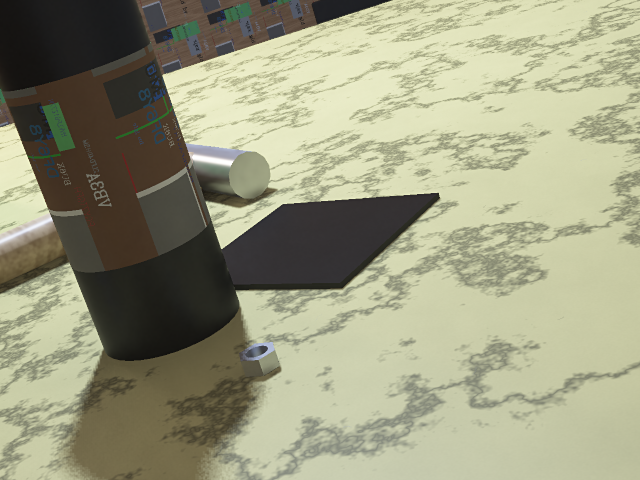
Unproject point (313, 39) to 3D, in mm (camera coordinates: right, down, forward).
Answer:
(-7, -205, 1059)

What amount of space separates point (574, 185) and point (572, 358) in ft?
0.51

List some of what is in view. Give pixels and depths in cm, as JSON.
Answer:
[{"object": "nut", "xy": [259, 359], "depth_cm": 36.6}]

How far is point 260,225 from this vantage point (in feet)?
1.72

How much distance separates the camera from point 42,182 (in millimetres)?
399

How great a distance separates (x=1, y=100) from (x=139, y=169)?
2507 millimetres

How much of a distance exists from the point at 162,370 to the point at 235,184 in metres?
0.20

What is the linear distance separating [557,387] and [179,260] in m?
0.16

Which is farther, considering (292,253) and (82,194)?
(292,253)

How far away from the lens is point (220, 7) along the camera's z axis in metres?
2.98

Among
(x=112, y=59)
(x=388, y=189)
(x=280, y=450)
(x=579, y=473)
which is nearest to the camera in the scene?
(x=579, y=473)

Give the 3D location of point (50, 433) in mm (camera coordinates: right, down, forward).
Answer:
(-98, 70, 375)

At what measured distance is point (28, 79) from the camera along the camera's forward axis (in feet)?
1.23

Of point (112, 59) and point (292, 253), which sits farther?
point (292, 253)

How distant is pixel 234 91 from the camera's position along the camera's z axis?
912 mm

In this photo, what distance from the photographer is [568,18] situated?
0.80 m

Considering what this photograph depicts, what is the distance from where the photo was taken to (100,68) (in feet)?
1.24

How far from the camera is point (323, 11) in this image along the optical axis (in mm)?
3103
